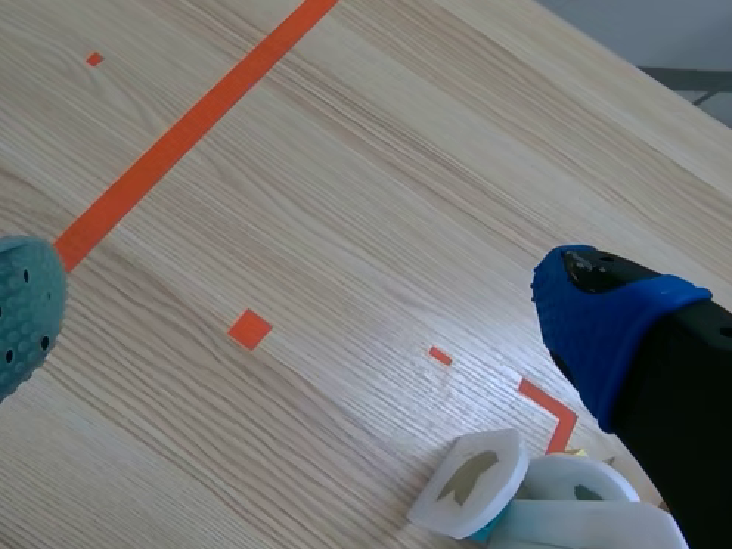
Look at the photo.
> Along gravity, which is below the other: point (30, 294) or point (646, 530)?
point (646, 530)
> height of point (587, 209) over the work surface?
0.000 m
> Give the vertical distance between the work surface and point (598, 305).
0.271 m
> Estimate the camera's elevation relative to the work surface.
0.350 m
